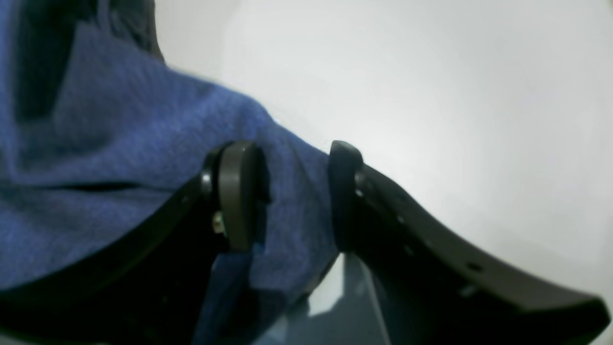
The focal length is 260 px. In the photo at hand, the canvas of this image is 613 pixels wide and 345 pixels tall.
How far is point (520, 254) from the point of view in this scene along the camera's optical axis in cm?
9.7

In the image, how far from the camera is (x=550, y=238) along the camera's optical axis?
95 millimetres

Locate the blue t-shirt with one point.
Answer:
[119, 143]

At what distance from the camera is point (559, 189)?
0.10m

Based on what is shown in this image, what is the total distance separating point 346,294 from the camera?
0.11 meters

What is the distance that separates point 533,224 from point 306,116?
0.10 meters

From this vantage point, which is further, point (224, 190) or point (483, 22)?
point (483, 22)

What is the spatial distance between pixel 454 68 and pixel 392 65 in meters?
0.03

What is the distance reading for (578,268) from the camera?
9.1cm

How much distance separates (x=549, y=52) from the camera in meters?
0.10

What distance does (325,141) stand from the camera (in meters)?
0.13

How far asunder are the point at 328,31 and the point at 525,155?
0.11 m

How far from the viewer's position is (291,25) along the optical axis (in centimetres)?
14.7

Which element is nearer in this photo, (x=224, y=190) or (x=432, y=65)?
(x=224, y=190)

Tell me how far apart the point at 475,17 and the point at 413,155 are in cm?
7.0

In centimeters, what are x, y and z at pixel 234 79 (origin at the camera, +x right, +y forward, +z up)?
(-4.1, 15.4, 5.5)

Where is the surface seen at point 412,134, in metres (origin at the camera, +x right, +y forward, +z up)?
(0.048, 0.117, 0.017)
